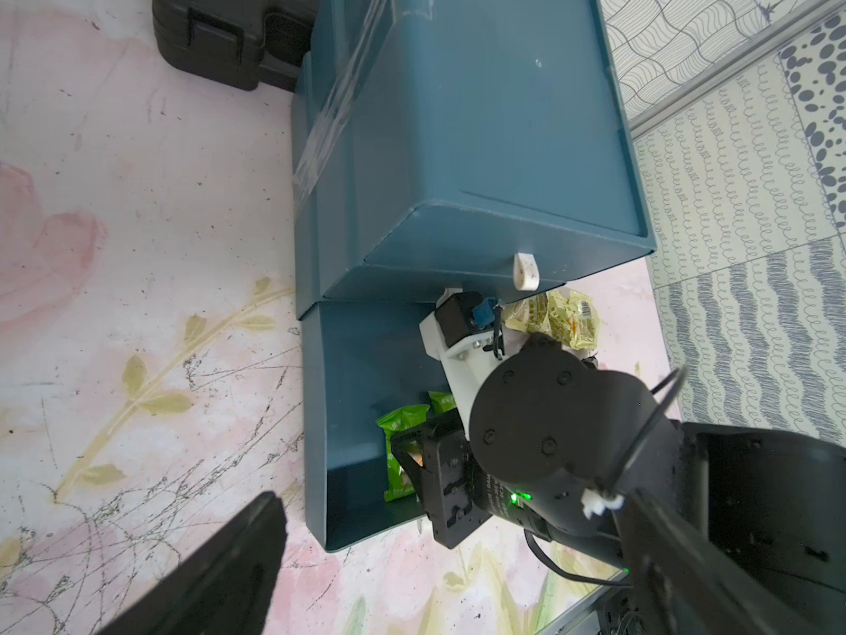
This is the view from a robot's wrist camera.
Input: offset fingertips→the black case at pixel column 240, row 43, gripper frame, all three axes
[A] right 17 cm, down 14 cm, forward 28 cm
[B] left 17 cm, down 14 cm, forward 28 cm
[C] right 17 cm, up 14 cm, forward 28 cm
[D] left 17 cm, up 14 cm, forward 28 cm
Output: [D]
Input: Should the end effector go left or right so it's aligned with the green cookie packet at pixel column 410, row 413?
[A] left
[B] right
Output: [A]
Input: Tell me whether the jaws would still fall short of the green cookie packet at pixel column 410, row 413 once pushed 30 cm along their axis.
[A] No
[B] Yes
Output: [A]
